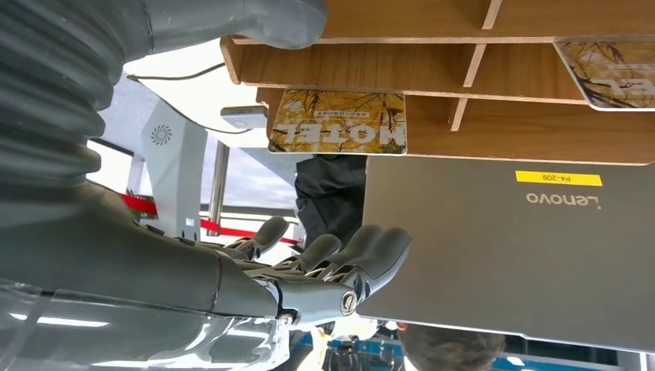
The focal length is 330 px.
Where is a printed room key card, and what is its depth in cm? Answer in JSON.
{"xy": [328, 121], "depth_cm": 14.5}
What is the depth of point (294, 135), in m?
0.141
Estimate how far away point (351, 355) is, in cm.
195.2
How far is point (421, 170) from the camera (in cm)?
35.9
